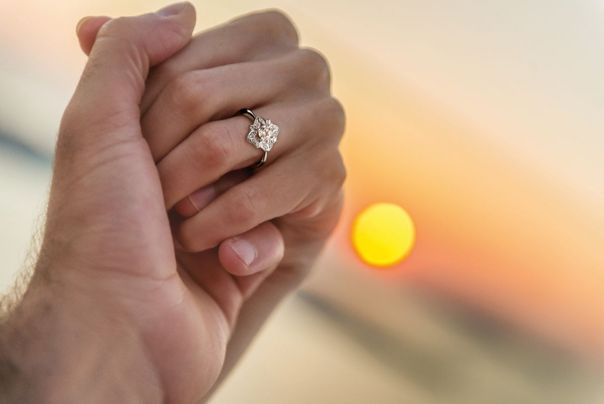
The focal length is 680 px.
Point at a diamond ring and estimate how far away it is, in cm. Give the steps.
Position in the image: (261, 134)
Edges: (250, 109), (265, 161)
Span in the image = sqrt((265 - 250)^2 + (161 - 109)^2) = 54 px
True span: about 1.8 cm
Distance = focal length * true span / span in the image = 680 * 1.8 / 54 = 22.7 cm
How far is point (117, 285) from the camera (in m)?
0.22
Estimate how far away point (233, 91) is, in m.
0.23
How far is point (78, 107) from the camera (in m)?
0.22
